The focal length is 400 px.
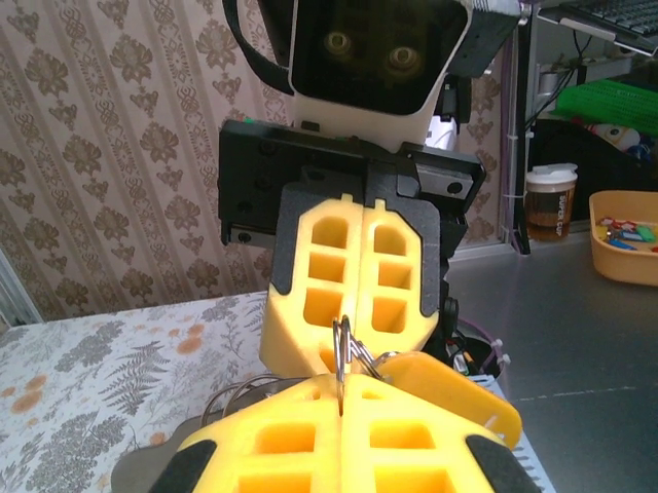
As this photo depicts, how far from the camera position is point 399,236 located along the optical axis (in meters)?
0.13

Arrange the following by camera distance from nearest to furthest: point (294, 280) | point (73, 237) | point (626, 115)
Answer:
point (294, 280) → point (73, 237) → point (626, 115)

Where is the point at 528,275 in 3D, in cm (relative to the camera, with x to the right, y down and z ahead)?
(34.3, 5.0, 69.5)

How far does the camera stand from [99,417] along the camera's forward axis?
54.3 cm

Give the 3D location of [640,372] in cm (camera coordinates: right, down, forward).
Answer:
(37.5, 15.3, 48.3)

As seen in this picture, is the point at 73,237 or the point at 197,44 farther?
the point at 73,237

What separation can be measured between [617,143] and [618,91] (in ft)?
0.56

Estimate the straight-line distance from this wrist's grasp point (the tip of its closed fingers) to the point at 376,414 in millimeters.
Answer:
23

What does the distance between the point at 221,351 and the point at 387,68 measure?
589 millimetres

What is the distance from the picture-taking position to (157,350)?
25.81 inches

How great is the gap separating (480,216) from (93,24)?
0.75 metres

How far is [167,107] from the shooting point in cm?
67.3

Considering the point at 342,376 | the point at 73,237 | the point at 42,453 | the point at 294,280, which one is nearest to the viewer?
the point at 342,376

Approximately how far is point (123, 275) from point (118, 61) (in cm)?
41.1

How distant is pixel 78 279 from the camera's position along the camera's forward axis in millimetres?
821

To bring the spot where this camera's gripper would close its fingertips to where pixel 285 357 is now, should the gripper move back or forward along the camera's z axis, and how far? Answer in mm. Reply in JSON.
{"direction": "forward", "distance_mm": 20}

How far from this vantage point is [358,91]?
0.424 feet

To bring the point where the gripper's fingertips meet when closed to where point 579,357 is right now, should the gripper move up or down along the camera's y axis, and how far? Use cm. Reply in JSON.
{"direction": "down", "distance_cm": 11.0}

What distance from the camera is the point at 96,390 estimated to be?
0.59m

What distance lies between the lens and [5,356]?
27.50 inches

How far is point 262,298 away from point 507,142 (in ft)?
1.73

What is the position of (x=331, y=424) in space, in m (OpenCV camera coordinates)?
(0.000, 0.031, 0.069)

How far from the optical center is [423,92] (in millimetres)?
124

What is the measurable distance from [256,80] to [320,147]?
1.916ft

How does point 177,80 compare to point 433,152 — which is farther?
point 177,80

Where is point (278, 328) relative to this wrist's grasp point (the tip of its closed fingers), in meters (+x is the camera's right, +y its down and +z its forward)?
(-0.017, -0.012, 0.017)

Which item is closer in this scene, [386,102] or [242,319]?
[386,102]
